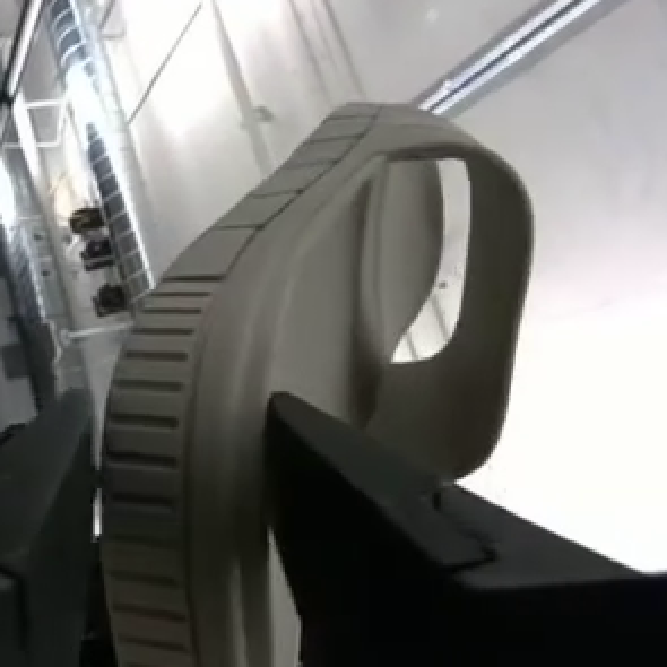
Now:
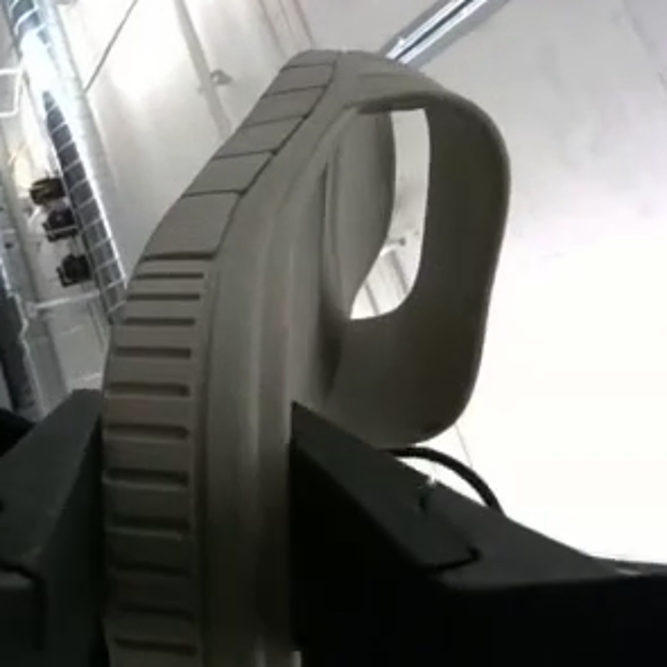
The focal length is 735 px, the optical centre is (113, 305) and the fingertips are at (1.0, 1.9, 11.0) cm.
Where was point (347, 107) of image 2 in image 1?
[376, 154]
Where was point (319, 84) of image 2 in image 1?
[355, 134]
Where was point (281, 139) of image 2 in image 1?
[309, 181]
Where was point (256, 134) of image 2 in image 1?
[288, 176]
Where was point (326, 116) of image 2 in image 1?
[355, 162]
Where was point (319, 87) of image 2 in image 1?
[354, 136]
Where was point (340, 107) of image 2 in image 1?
[369, 154]
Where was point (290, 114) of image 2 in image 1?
[322, 159]
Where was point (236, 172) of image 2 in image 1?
[258, 210]
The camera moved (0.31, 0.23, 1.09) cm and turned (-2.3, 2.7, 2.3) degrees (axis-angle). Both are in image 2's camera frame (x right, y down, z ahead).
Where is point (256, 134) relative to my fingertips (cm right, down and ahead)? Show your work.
Match in image 1: (288, 176)
Lens distortion: small
With the camera's turn undone = (288, 176) rotated by (2.3, -2.7, -2.3) degrees = (247, 141)
Disparity in x = 247 - 256 = -9 px, too small to triangulate
Depth ≈ 11.5 cm
Right of the camera = (x - centre x) × depth / focal length = (256 - 113) × 11.5 / 735 = 2.2 cm
Down from the camera = (y - centre y) × depth / focal length = (134 - 305) × 11.5 / 735 = -2.7 cm
From the fingertips = (right, down, depth) - fingertips = (2.2, -2.7, 11.5) - (1.0, 1.9, 11.0) = (1.2, -4.6, 0.5) cm
Is that point where the fingertips would close? no
